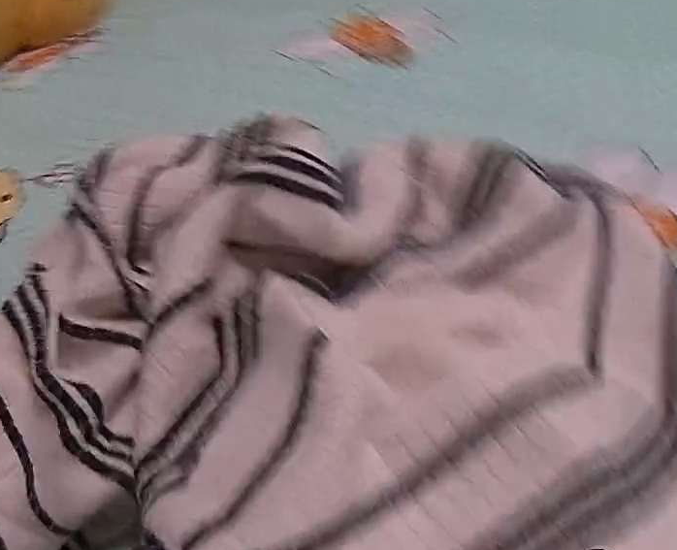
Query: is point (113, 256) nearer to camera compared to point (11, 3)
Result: yes
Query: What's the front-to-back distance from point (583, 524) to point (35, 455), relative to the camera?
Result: 5 cm farther.
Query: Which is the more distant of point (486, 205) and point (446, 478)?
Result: Looks like point (486, 205).
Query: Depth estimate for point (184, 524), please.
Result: Its depth is about 22 cm.
